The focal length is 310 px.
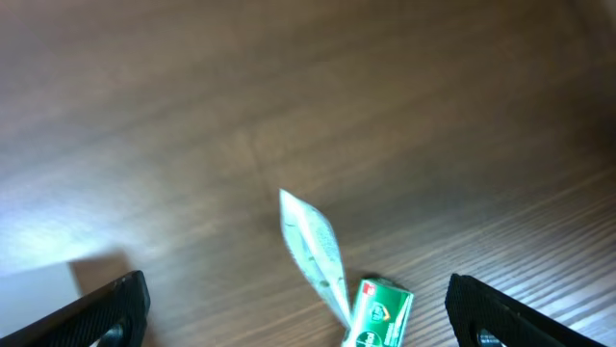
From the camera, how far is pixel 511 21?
1.284ft

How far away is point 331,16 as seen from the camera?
0.390 meters

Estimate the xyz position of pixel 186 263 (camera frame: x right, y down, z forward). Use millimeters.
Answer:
(-135, 103, 353)

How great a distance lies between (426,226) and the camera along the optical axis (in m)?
0.361

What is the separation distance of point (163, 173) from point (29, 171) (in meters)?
0.158

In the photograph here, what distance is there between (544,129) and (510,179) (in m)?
0.077

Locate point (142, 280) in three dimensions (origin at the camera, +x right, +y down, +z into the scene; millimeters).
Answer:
(-47, 32, 91)

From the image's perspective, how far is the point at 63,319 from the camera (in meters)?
0.063

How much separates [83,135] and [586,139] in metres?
0.605

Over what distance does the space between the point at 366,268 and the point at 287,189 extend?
5.01 inches

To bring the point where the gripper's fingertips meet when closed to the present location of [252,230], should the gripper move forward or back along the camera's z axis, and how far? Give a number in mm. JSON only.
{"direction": "forward", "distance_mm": 264}

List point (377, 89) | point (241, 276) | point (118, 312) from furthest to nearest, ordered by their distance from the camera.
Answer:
point (377, 89)
point (241, 276)
point (118, 312)

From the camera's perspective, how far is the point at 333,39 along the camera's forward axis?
387 millimetres

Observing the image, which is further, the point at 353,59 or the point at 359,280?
the point at 353,59

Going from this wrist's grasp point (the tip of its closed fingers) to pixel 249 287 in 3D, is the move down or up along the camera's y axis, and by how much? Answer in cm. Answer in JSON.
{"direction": "down", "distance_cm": 9.4}

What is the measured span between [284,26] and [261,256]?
281 millimetres

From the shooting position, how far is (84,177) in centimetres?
36.3

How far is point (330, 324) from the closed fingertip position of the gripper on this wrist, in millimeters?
287

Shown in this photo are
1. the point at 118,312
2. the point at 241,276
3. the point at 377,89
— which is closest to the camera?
the point at 118,312

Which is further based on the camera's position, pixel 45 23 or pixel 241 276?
pixel 45 23

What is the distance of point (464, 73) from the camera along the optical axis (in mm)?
383

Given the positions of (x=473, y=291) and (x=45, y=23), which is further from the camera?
(x=45, y=23)

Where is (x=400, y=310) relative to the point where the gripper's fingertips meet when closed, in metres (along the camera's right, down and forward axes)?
(0.100, 0.109, 0.230)

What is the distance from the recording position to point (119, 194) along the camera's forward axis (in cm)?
36.1

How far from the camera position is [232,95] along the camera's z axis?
377mm

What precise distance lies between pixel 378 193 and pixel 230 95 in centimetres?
21.1

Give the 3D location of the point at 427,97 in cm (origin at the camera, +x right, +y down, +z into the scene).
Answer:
(15.0, -9.1, 37.9)
